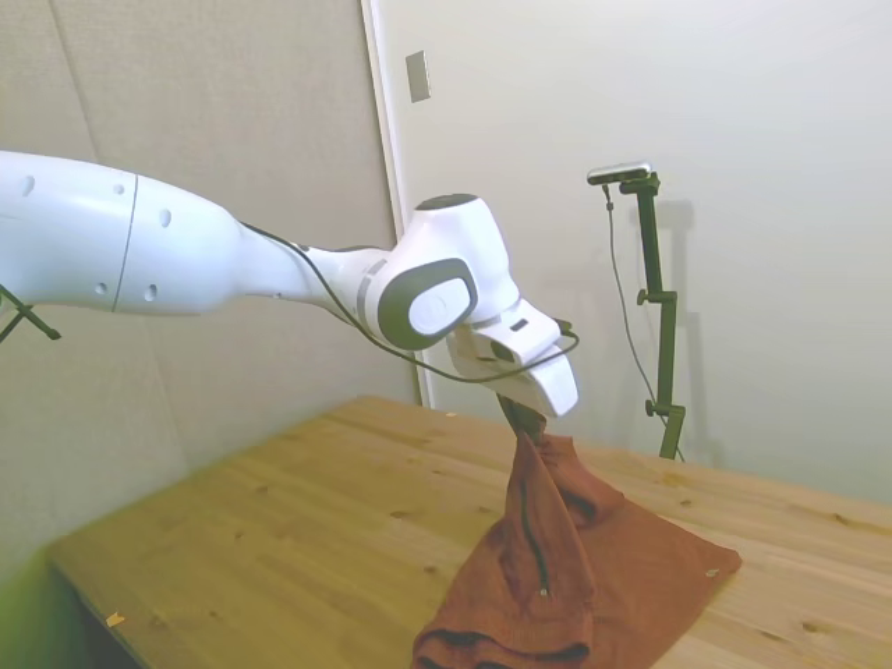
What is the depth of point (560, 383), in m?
0.601
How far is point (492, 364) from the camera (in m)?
0.675
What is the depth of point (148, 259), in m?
0.398
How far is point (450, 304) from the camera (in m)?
0.552
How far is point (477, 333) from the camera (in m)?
0.613
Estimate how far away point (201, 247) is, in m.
0.418
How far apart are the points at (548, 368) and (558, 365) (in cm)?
1.3
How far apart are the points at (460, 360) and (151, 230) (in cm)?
42.4
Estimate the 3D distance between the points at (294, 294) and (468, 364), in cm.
24.5
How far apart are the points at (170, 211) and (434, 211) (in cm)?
24.5
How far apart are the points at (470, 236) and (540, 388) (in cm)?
18.3
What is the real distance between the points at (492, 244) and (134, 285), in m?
0.333
